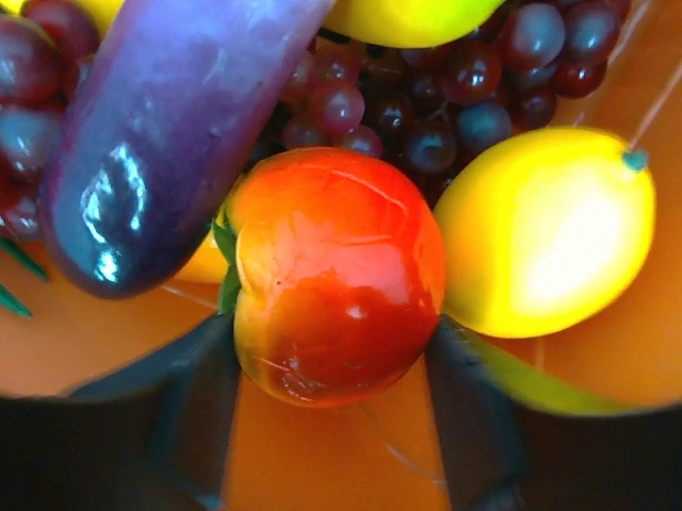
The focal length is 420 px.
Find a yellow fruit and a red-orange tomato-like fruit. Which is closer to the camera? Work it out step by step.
Yellow fruit: pixel (546, 220), depth ≈ 12.2 cm
Red-orange tomato-like fruit: pixel (342, 260), depth ≈ 9.8 cm
Comparison: 9.8 < 12.2
Closer: red-orange tomato-like fruit
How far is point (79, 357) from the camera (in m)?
0.151
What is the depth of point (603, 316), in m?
0.138
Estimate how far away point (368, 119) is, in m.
0.150
